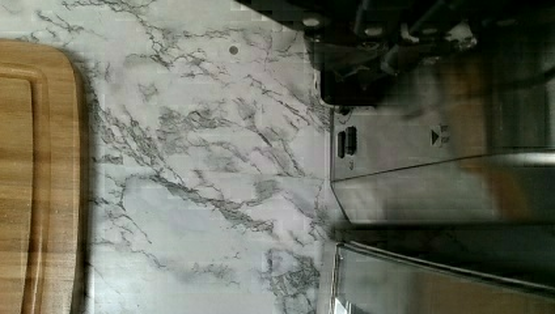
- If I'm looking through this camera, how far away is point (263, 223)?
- Close to 27.5 cm.
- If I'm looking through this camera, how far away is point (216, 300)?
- Close to 26.3 cm.
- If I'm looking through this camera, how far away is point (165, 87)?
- Close to 27.3 cm.
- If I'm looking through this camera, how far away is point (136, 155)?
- Close to 26.5 cm.
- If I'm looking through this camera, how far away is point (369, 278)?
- Close to 19.0 cm.
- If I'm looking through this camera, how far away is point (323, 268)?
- Close to 23.5 cm.
